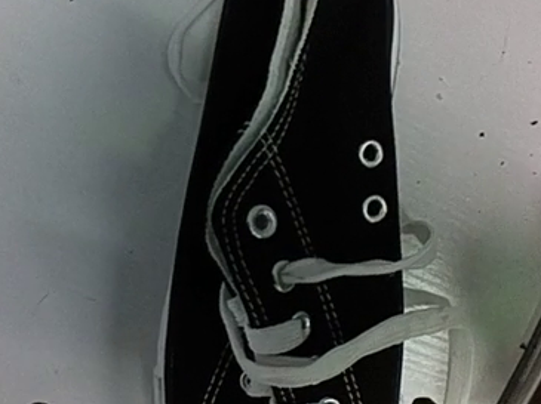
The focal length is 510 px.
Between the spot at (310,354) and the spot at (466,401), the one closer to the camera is the spot at (310,354).
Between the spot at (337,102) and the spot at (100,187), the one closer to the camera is the spot at (337,102).
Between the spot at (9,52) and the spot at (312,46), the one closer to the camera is the spot at (312,46).
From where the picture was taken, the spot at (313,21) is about 15.3 cm away.
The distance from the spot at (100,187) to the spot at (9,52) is 7.7 cm.
